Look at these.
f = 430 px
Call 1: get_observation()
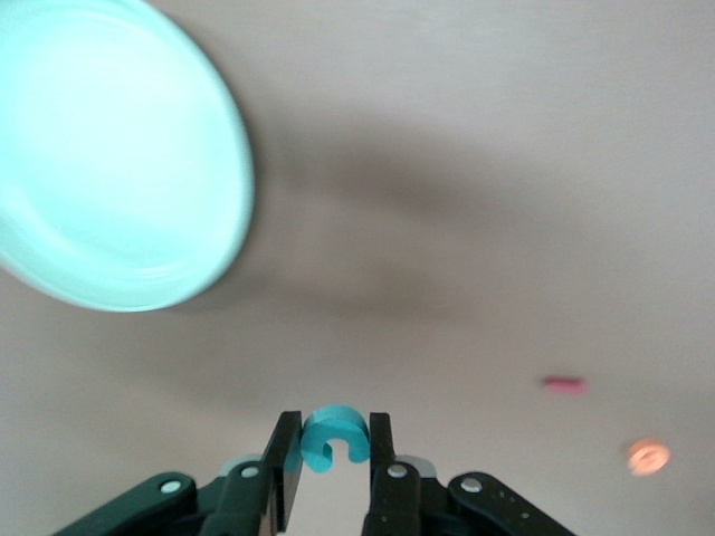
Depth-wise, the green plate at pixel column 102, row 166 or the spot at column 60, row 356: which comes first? The green plate at pixel column 102, row 166, by the look of it.
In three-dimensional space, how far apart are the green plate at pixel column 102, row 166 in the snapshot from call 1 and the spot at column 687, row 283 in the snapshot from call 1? I'd say 389 millimetres.
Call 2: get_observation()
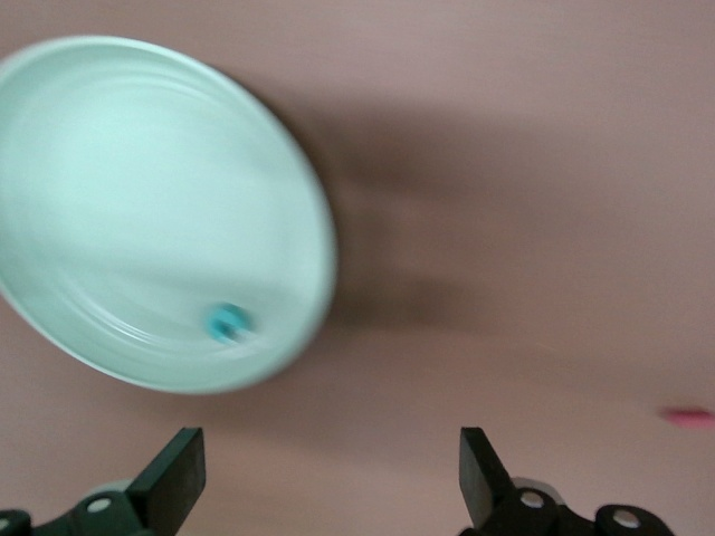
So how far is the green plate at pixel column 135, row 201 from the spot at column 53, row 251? Somewhere around 65 millimetres.
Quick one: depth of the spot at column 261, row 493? Around 349 millimetres.
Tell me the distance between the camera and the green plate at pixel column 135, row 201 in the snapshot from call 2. 245 millimetres or so.
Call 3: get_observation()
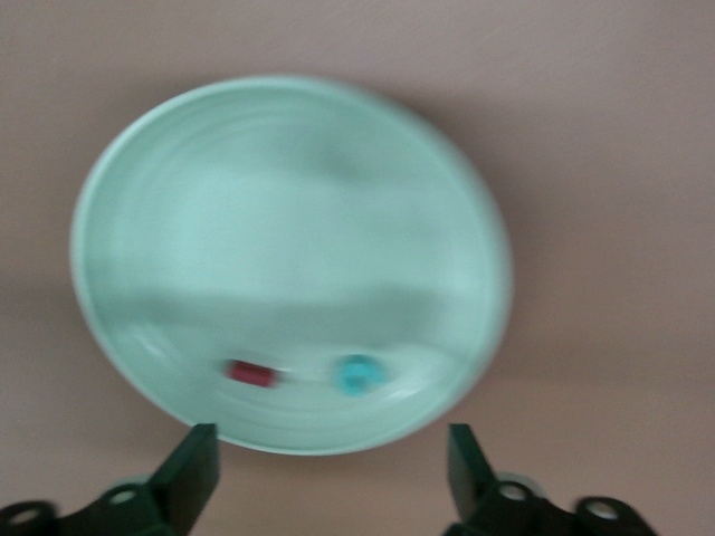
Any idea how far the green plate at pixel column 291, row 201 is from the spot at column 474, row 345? approx 114 millimetres
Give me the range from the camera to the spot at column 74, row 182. I'd estimate 210 millimetres.
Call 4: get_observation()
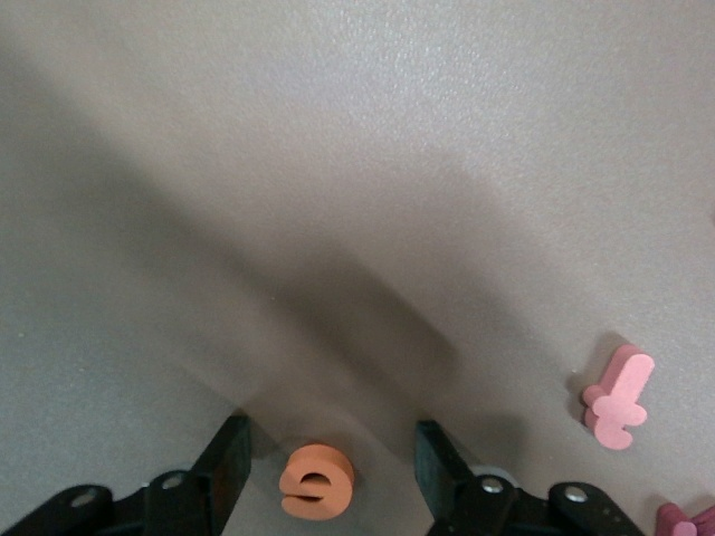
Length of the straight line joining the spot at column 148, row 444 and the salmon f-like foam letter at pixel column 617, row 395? Looks like 160 millimetres.
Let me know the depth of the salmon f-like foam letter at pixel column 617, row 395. Looks like 133 millimetres.
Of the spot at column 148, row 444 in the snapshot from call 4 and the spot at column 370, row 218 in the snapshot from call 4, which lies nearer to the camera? The spot at column 370, row 218 in the snapshot from call 4 is the nearer one.
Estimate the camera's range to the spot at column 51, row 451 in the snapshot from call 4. Roughly 160 millimetres from the viewpoint.
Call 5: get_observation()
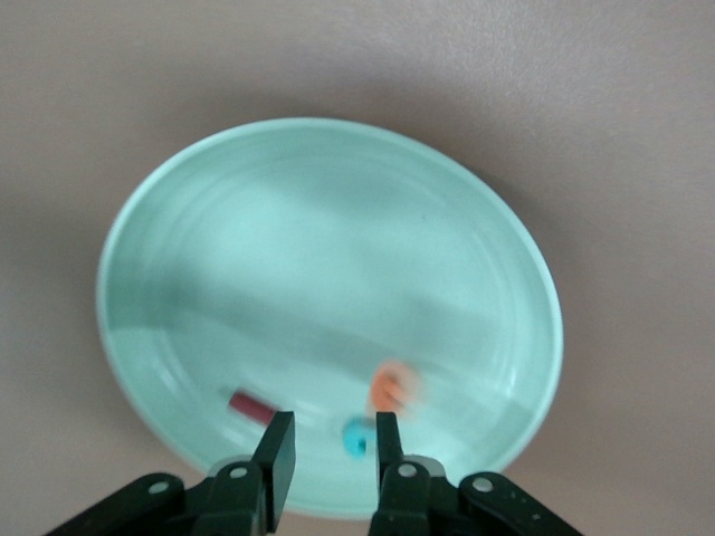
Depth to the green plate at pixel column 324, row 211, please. 182 millimetres or so.
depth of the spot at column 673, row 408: It's about 208 millimetres away.
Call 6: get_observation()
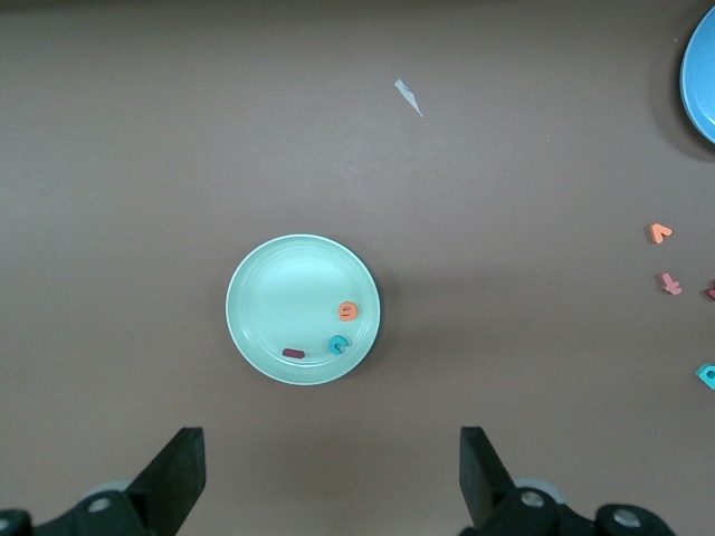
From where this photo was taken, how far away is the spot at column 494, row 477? Somewhere near 116 millimetres.
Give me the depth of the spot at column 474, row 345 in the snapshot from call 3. 214 millimetres, roughly.
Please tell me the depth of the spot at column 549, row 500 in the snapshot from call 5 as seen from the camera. It's 243 millimetres away.
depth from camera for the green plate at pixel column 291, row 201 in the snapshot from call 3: Approximately 208 millimetres.
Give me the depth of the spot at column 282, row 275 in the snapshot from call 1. 304 millimetres, roughly.
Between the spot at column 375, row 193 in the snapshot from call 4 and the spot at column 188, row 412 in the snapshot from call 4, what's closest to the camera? The spot at column 375, row 193 in the snapshot from call 4 sits closer.
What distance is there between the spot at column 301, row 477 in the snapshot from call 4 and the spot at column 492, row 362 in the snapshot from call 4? Around 75 millimetres, point to point.
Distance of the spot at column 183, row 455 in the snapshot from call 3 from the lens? Maybe 128 millimetres.
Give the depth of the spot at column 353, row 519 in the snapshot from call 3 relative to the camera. It's about 317 millimetres away.
